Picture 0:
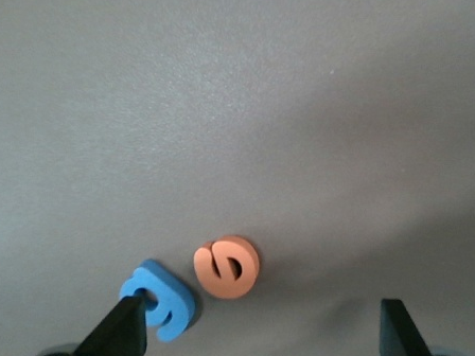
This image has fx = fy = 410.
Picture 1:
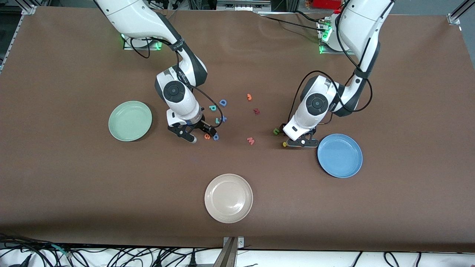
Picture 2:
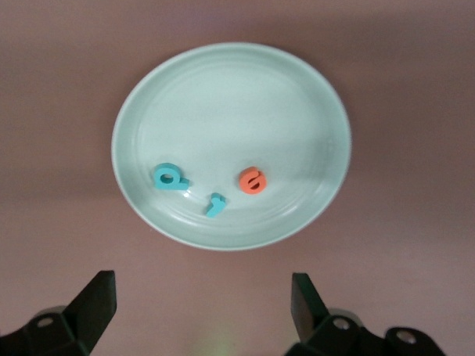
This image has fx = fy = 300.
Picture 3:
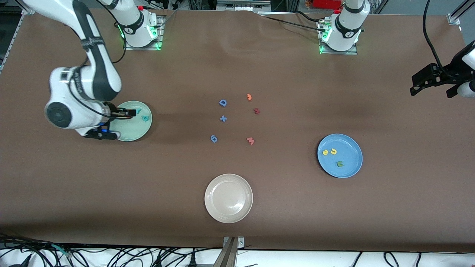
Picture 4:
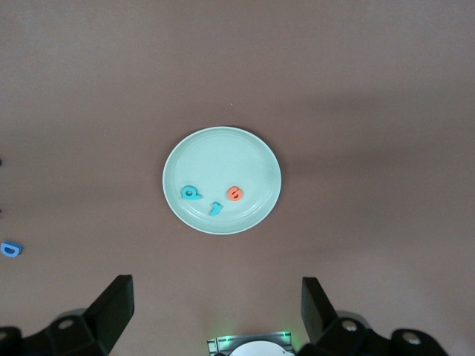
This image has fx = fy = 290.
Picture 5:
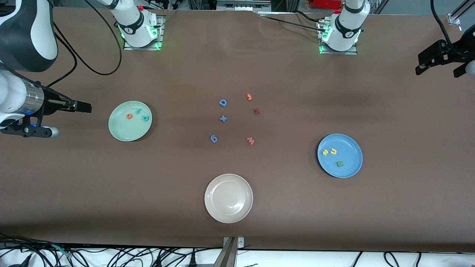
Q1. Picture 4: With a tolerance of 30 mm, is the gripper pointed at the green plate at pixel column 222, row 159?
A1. no

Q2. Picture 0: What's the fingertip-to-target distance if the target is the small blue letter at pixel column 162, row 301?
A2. 47 mm

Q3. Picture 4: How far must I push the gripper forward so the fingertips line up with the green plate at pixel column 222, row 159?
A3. 333 mm

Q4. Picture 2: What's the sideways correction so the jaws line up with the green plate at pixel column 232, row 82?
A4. 17 mm right

